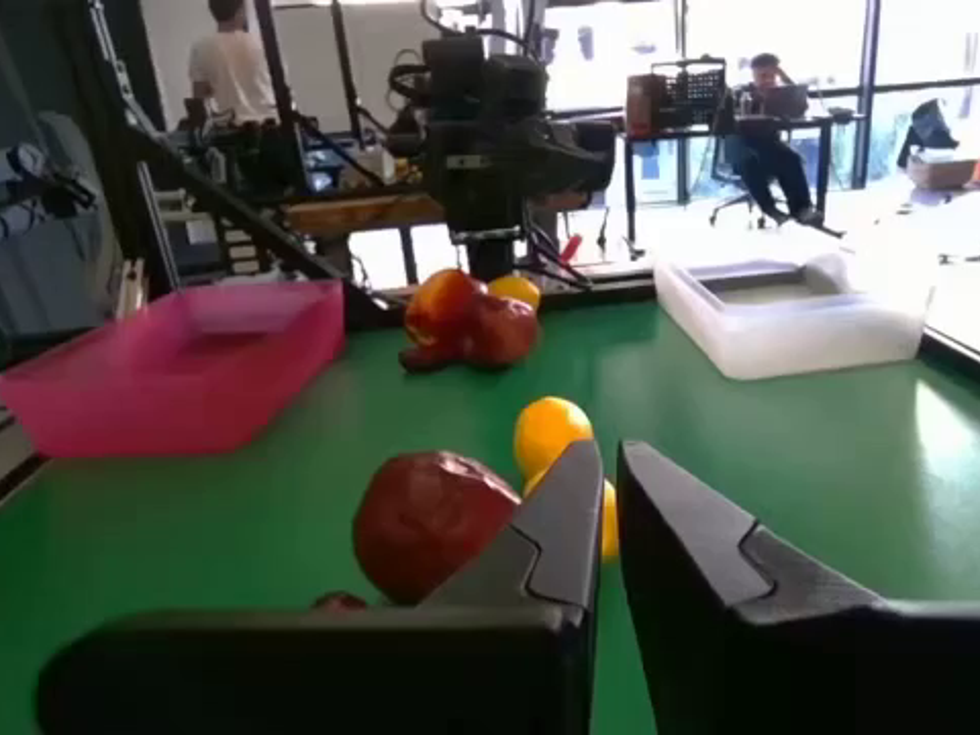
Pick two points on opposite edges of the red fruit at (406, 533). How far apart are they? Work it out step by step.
True size: about 7.0 cm
Edge pixels: (368, 572), (476, 464)
Size in the image = sqrt((476 - 368)^2 + (572 - 464)^2) = 153 px
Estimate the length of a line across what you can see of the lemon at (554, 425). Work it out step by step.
True size: about 4.8 cm
Edge pixels: (514, 454), (579, 408)
Size in the image = sqrt((579 - 514)^2 + (454 - 408)^2) = 80 px
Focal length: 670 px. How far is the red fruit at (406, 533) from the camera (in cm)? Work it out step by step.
Distance from the camera = focal length * true size / size in the image = 670 * 7.0 / 153 = 30.7 cm
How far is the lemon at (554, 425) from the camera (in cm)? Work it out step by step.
Distance from the camera = focal length * true size / size in the image = 670 * 4.8 / 80 = 40.2 cm
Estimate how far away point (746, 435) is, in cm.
45.6
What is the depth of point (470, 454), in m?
0.458
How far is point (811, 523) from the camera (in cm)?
36.2
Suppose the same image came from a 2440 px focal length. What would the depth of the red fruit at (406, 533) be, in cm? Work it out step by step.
Distance from the camera = focal length * true size / size in the image = 2440 * 7.0 / 153 = 111.6 cm
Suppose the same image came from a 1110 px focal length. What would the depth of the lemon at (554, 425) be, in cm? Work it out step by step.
Distance from the camera = focal length * true size / size in the image = 1110 * 4.8 / 80 = 66.6 cm
